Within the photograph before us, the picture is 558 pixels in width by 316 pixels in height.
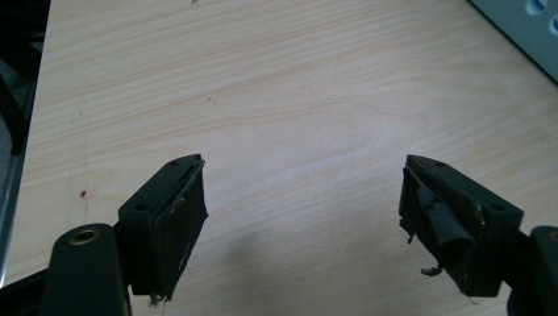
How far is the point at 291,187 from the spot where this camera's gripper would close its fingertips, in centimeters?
2.4

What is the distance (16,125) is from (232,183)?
1092 mm

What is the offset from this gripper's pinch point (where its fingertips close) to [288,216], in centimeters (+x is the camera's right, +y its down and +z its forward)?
(-0.5, 1.9, 1.7)

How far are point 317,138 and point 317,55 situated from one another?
0.191 ft

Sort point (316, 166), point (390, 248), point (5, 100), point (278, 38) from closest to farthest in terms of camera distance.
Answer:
point (390, 248) < point (316, 166) < point (278, 38) < point (5, 100)

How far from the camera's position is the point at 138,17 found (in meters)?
0.207

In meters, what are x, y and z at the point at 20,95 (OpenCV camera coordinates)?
(-0.885, -0.215, 0.969)

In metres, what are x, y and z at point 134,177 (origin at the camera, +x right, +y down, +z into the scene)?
(-0.075, 0.010, 0.148)

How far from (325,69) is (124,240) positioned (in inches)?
5.49

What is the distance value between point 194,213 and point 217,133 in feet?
0.247

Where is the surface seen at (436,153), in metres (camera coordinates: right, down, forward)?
(0.076, -0.002, 0.137)

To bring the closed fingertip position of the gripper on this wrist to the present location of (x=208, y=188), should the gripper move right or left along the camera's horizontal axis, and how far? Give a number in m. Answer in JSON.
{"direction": "left", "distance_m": 0.044}

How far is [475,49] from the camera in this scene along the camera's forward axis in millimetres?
163

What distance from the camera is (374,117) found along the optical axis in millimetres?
149

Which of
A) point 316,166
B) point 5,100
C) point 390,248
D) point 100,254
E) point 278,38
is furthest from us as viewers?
point 5,100

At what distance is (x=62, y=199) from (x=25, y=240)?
2.3 cm

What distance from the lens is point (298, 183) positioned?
137 millimetres

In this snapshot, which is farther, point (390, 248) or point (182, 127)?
point (182, 127)

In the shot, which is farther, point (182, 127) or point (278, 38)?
point (278, 38)

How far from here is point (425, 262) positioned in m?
0.116

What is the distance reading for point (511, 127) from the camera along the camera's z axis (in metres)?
0.139

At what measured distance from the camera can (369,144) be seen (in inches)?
5.63

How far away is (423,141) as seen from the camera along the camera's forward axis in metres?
0.141

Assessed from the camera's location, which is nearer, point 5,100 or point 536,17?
point 536,17

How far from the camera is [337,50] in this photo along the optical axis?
173 mm

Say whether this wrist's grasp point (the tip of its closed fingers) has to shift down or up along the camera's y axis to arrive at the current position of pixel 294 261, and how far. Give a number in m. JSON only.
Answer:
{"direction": "down", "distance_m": 0.036}

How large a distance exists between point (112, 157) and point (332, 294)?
5.17 inches
